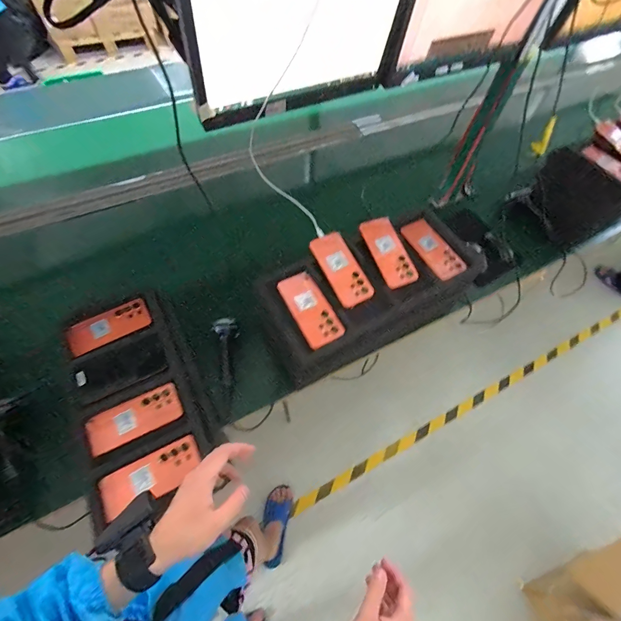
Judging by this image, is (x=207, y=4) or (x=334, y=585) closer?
(x=207, y=4)

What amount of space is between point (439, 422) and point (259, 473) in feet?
2.860

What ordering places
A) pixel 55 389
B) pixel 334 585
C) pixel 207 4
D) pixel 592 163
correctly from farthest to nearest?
pixel 334 585 > pixel 592 163 > pixel 55 389 > pixel 207 4

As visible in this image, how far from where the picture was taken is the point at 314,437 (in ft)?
5.004

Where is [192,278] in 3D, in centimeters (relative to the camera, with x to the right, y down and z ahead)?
(-30.4, -8.2, 84.8)

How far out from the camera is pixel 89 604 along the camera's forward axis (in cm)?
32.3

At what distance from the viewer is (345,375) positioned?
1.596 metres

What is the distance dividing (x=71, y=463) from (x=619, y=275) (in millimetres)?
2786

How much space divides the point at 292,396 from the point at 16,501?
1.095 metres

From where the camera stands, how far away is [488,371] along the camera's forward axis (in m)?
1.600

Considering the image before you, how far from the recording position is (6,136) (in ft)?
4.471

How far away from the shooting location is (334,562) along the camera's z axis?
4.213ft

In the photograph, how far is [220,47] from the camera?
1.610ft

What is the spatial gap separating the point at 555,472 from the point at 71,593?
1727mm

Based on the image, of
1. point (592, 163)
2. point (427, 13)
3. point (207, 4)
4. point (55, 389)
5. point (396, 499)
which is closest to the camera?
point (207, 4)

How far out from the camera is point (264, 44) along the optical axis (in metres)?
0.519

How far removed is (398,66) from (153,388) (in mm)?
815

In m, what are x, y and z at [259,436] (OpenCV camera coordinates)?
(-0.234, 0.583, 1.523)

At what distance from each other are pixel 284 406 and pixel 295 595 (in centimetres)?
69.2

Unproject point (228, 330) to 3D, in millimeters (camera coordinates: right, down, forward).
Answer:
(-204, 49, 817)

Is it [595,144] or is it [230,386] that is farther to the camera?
[595,144]

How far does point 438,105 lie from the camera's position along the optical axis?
146.6cm
